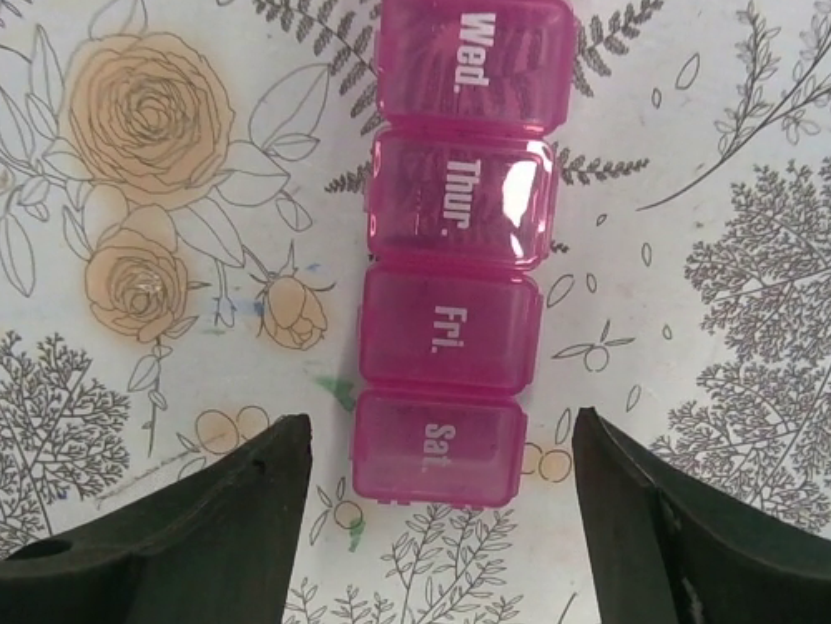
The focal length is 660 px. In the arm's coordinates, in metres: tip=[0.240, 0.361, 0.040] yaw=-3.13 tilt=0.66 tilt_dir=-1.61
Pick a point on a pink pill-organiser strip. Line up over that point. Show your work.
Pink pill-organiser strip: at (477, 29)
Where the gripper would land: (441, 425)
Gap right in the picture ≈ 0.008 m
Gap up in the picture ≈ 0.084 m
Picture right, in the arm's axes = (cos(yaw), sin(yaw)) = (cos(-3.13), sin(-3.13)) = (-1.000, -0.012)
Picture up, in the arm's axes = (-sin(yaw), cos(yaw)) = (0.012, -1.000)
Move = gap right × picture right + gap up × picture up = 0.008 × (-1.000, -0.012) + 0.084 × (0.012, -1.000) = (-0.007, -0.084) m
New position = tip + move = (0.240, 0.361) + (-0.007, -0.084) = (0.233, 0.277) m
Distance to move = √((-0.007)² + (-0.084)²) = 0.084 m
Lined up already (within 0.02 m)? 0.084 ≥ 0.02, so no
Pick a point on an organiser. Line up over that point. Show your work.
Organiser: at (456, 200)
Where the gripper would land: (441, 425)
Gap right in the picture ≈ 0.004 m
Gap up in the picture ≈ 0.051 m
Picture right, in the arm's axes = (cos(yaw), sin(yaw)) = (cos(-3.13), sin(-3.13)) = (-1.000, -0.012)
Picture up, in the arm's axes = (-sin(yaw), cos(yaw)) = (0.012, -1.000)
Move = gap right × picture right + gap up × picture up = 0.004 × (-1.000, -0.012) + 0.051 × (0.012, -1.000) = (-0.003, -0.051) m
New position = tip + move = (0.240, 0.361) + (-0.003, -0.051) = (0.237, 0.310) m
Distance to move = √((-0.003)² + (-0.051)²) = 0.051 m
Lined up already (within 0.02 m)? 0.051 ≥ 0.02, so no
